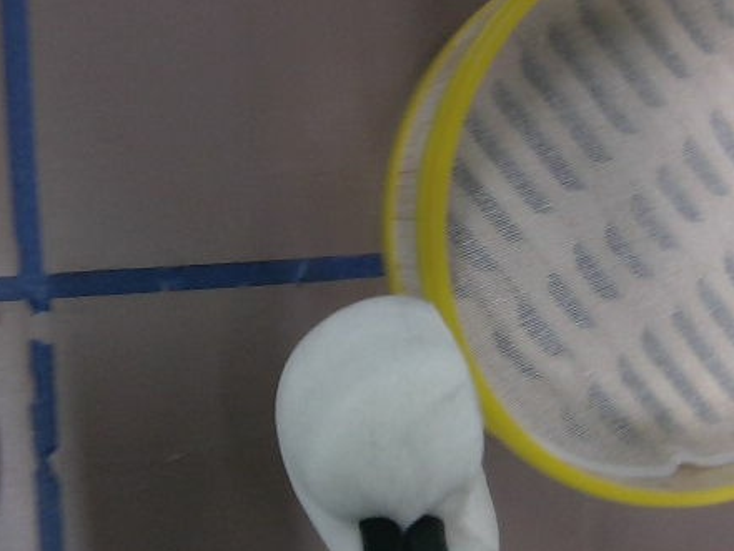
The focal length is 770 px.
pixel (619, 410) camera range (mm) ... 274
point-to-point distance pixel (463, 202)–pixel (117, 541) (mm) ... 202
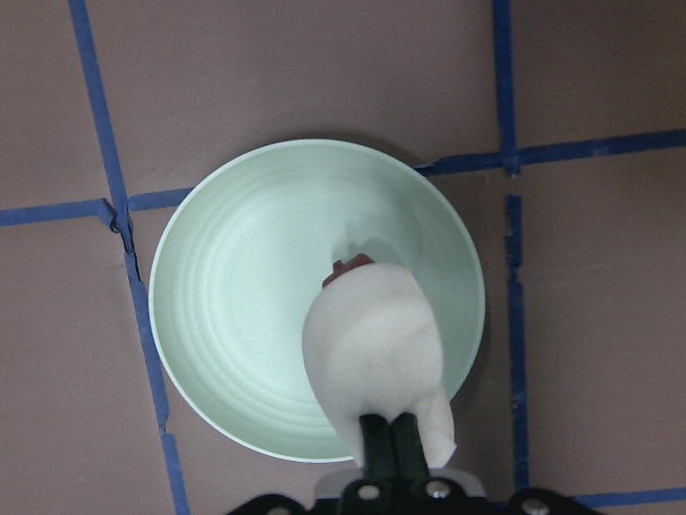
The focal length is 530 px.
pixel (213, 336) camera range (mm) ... 336
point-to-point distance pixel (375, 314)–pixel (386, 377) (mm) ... 20
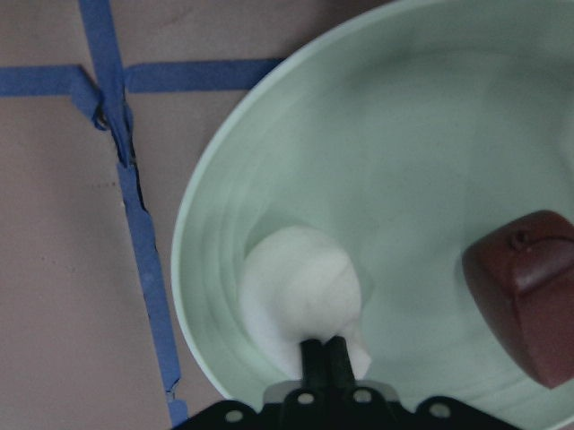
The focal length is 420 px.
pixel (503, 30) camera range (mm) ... 122
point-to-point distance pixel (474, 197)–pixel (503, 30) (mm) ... 61
